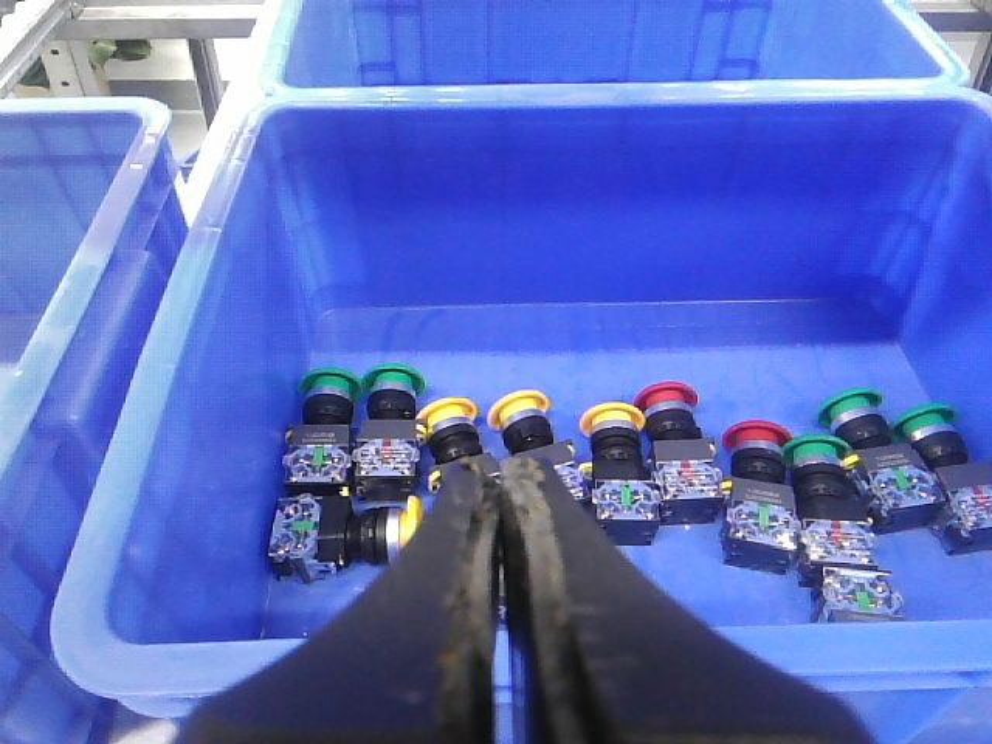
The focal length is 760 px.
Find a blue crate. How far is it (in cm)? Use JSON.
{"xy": [450, 53], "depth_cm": 72.7}
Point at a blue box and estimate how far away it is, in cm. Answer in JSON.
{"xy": [67, 151], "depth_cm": 43.9}
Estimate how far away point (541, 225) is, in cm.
49.0
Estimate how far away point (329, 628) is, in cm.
7.0
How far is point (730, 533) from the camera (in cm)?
39.6
